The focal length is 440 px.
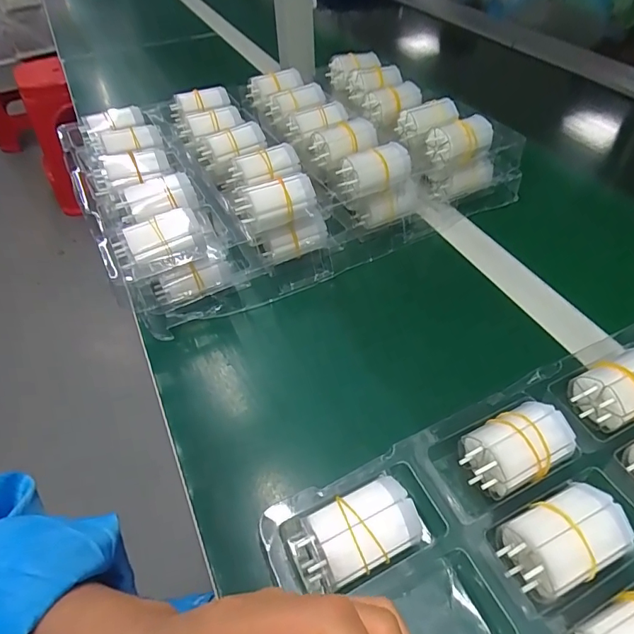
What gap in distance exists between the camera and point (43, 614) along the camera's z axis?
21.6 cm

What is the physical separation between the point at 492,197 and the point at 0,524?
0.505m

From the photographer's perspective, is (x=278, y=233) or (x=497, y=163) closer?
(x=278, y=233)

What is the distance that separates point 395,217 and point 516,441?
0.255 meters

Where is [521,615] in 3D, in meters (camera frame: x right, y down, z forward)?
(0.107, 0.157, 0.233)

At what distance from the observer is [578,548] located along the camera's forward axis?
22.3 centimetres

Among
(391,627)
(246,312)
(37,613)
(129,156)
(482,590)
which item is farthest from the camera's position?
(129,156)

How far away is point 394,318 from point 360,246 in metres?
0.088

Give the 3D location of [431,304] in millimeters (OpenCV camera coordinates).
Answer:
(117, -13, 454)

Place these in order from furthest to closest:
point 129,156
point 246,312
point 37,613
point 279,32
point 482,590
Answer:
point 279,32, point 129,156, point 246,312, point 482,590, point 37,613

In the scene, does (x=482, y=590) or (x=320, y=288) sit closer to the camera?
(x=482, y=590)

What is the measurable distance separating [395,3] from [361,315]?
3.759 feet

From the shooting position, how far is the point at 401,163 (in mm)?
403

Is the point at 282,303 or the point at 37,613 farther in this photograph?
the point at 282,303

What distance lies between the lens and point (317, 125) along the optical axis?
0.459 m

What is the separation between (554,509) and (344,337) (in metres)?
0.253

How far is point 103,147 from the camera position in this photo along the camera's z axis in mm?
441

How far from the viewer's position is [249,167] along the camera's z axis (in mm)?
400

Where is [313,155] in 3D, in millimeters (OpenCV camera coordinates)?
(-3, -162, 443)

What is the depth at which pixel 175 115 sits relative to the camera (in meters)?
0.515

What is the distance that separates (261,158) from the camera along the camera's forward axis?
40.1 cm

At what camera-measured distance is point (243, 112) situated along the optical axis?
0.519m

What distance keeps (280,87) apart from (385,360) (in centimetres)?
34.4
